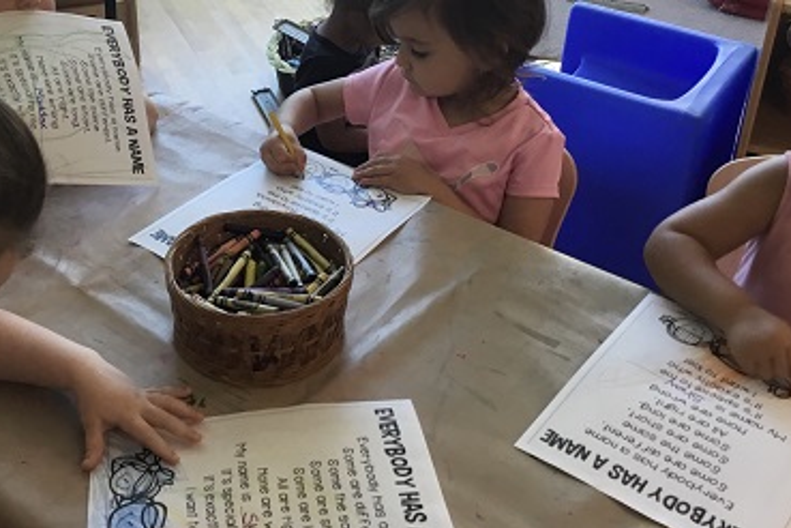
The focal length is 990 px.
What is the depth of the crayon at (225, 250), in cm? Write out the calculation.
Edge pixels: (209, 262), (237, 237)
True span ≈ 3.5 cm
Span in the image = √((237 - 209)² + (262 - 237)²) = 38 px
Depth = focal length · true span / span in the image = 990 · 3.5 / 38 = 91.2 cm
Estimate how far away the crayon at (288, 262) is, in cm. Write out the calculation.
Edge pixels: (277, 243), (300, 285)
True span ≈ 4.3 cm
Span in the image = √((300 - 277)² + (285 - 243)²) = 48 px
Depth = focal length · true span / span in the image = 990 · 4.3 / 48 = 88.7 cm
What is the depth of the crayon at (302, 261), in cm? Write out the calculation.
Edge pixels: (285, 238), (314, 278)
True span ≈ 4.5 cm
Span in the image = √((314 - 285)² + (278 - 238)²) = 49 px
Depth = focal length · true span / span in the image = 990 · 4.5 / 49 = 90.9 cm
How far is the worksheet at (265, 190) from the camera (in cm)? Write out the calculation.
Edge pixels: (129, 240), (427, 199)
True span ≈ 32.7 cm
Span in the image = √((427 - 129)² + (240 - 199)²) = 301 px
Depth = focal length · true span / span in the image = 990 · 32.7 / 301 = 107.6 cm
